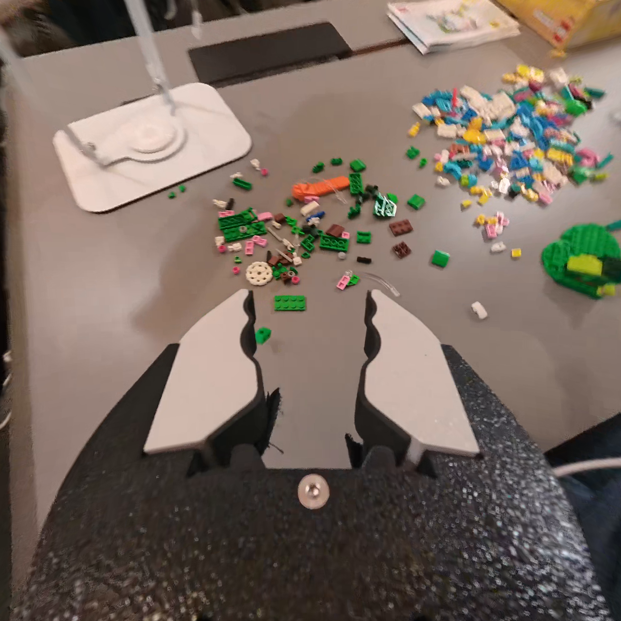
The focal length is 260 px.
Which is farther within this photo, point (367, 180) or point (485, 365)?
point (367, 180)

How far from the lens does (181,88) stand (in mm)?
384

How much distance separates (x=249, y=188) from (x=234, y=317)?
0.895ft

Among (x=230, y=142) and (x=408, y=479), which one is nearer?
(x=408, y=479)

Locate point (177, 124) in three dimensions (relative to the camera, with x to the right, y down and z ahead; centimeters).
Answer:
(-18.0, -25.2, 35.3)

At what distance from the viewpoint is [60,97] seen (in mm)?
377

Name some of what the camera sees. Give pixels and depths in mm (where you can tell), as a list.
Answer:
- flat green plate (290, 302): 272 mm
- tiny green brick (262, 335)
- half-built green model (584, 265): 270 mm
- grey desk (101, 302): 271 mm

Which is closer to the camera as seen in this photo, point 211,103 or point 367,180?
point 367,180

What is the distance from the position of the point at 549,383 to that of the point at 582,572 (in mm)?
278

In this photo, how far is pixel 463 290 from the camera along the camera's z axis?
0.931ft

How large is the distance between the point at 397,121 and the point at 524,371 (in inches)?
14.25

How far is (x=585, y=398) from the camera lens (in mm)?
246

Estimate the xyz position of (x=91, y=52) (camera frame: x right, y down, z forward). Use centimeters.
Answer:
(-35.0, -41.2, 41.7)

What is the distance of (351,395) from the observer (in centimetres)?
24.4

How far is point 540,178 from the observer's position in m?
0.336

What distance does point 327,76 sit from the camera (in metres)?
0.407

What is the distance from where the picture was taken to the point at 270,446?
0.748 ft

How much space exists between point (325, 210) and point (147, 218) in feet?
0.695
